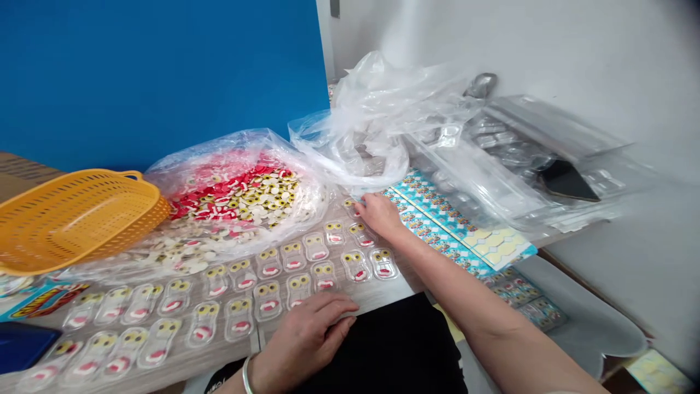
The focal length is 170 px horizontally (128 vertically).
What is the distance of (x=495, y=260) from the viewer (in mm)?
356

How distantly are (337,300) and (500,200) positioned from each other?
40.0cm

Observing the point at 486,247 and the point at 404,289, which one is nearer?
the point at 404,289

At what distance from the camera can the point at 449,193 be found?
0.419 meters

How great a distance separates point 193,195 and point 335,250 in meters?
0.391

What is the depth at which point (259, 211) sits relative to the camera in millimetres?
436

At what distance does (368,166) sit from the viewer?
522mm

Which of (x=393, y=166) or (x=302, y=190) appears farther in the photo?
(x=393, y=166)

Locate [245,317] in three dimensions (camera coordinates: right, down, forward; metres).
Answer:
(-0.185, 0.300, 0.317)

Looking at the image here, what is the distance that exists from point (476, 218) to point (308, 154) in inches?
17.37

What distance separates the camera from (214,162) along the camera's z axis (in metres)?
0.396

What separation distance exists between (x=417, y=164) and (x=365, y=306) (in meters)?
0.467

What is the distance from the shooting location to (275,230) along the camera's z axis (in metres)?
0.386

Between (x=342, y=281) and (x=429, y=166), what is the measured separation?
1.372 feet

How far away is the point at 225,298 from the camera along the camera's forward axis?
330 millimetres

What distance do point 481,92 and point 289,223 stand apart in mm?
698

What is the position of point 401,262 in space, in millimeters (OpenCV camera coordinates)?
(120, 187, 362)

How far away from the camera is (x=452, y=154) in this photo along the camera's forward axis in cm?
41.7

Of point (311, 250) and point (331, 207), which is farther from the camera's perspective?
point (331, 207)

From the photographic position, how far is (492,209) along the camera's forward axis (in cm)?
33.1

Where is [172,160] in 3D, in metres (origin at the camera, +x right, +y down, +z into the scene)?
(-0.379, -0.105, 0.373)
